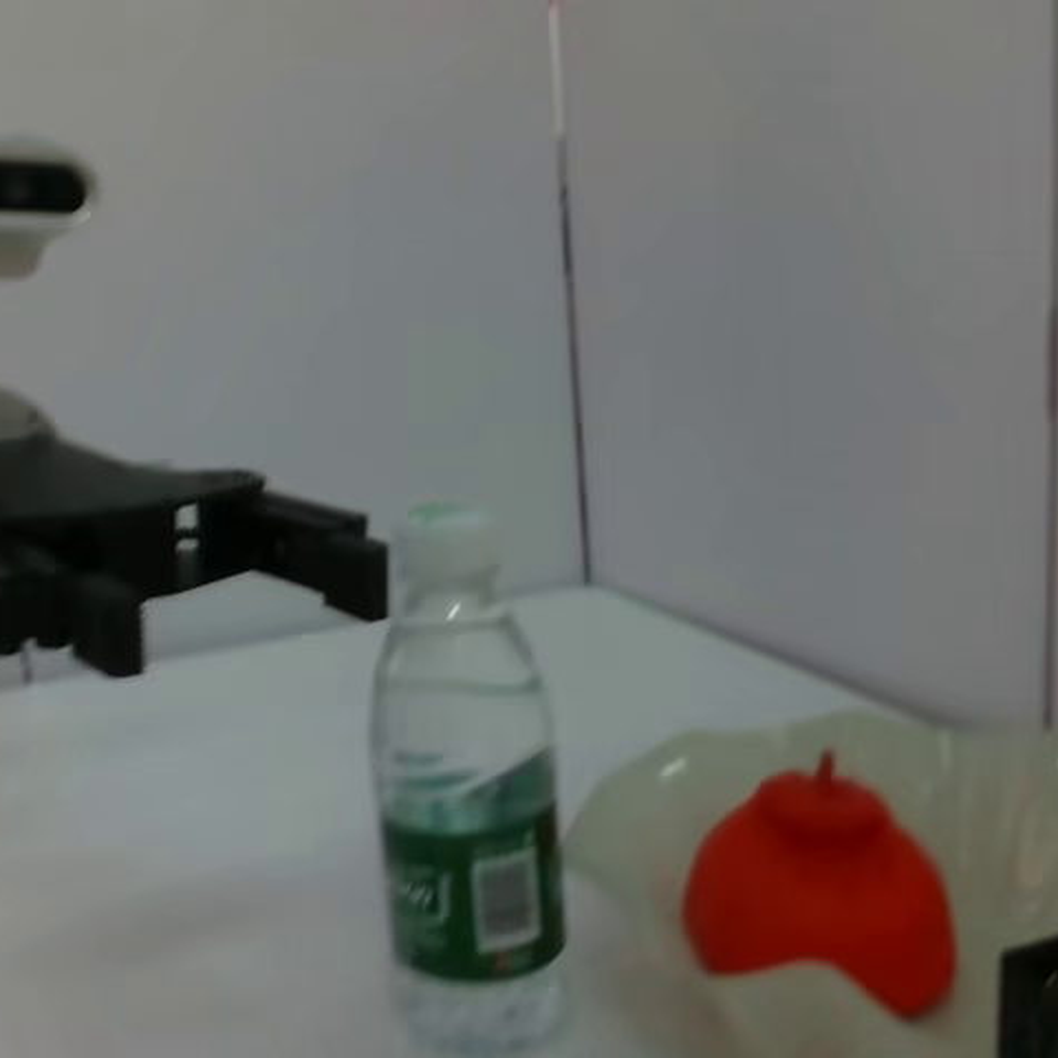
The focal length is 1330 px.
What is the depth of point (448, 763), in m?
0.408
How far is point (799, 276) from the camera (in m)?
0.724
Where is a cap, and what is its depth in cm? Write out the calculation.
Position in the image: (448, 541)
Edge pixels: (447, 505), (447, 580)
Size in the image = 580 - 505 = 75 px
True size ~ 2.4 cm
Distance = focal length * true size / size in the image = 1330 * 2.4 / 75 = 42.6 cm
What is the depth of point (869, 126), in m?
0.661
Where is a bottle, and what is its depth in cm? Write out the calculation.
Position in the image: (463, 732)
Edge pixels: (377, 784), (555, 773)
Size in the image = sqrt((555 - 377)**2 + (784 - 773)**2) = 178 px
True size ~ 5.6 cm
Distance = focal length * true size / size in the image = 1330 * 5.6 / 178 = 41.8 cm
